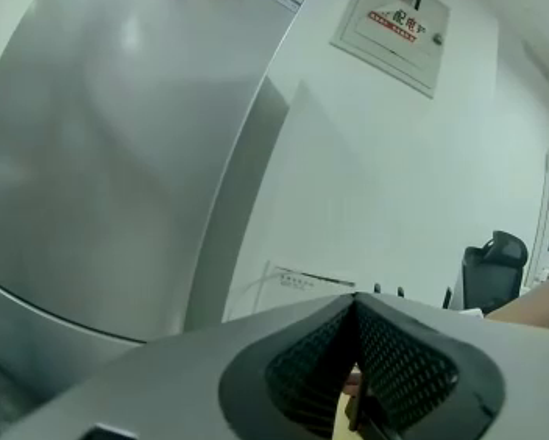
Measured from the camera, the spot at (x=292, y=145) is 72.4 cm away.
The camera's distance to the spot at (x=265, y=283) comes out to 77.9 cm.
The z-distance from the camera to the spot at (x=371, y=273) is 79.8 cm.
